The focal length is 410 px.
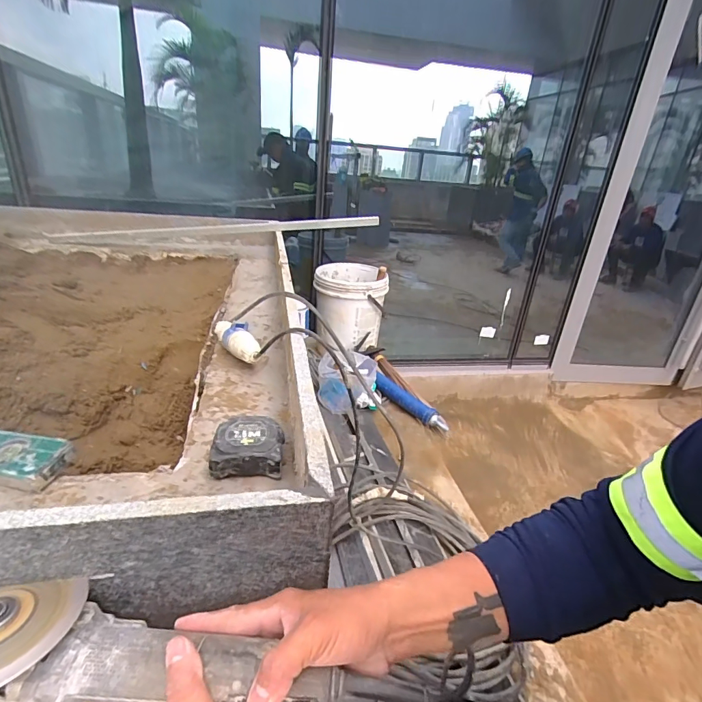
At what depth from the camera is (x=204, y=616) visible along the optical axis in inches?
12.36

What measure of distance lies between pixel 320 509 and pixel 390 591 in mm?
82

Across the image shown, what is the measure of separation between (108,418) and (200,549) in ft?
1.96

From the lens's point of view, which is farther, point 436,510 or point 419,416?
point 419,416

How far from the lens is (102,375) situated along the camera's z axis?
0.87m

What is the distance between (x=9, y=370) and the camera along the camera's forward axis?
2.663ft

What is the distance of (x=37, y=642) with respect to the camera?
0.27 meters

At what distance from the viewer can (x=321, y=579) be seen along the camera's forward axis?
1.198 feet

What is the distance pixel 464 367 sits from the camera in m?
2.57

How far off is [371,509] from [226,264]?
105.1 cm

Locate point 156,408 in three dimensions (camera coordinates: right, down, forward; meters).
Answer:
(-0.404, 0.119, 0.845)

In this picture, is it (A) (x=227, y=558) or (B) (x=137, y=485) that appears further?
(B) (x=137, y=485)

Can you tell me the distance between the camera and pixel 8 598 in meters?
0.29

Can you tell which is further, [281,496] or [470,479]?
[470,479]

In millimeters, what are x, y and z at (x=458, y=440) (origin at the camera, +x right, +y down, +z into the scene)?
(621, 519, 2349)

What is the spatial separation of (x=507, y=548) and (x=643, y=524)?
10.3 centimetres

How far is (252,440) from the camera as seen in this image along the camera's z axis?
490 mm

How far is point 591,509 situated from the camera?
34.7 centimetres

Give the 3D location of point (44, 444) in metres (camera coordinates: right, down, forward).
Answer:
(-0.359, 0.110, 0.477)

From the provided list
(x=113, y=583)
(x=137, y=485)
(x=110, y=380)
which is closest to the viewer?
(x=113, y=583)

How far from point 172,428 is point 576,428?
2543mm

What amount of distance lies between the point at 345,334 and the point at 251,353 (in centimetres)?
100.0

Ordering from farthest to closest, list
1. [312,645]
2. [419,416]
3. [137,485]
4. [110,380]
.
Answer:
[419,416], [110,380], [137,485], [312,645]
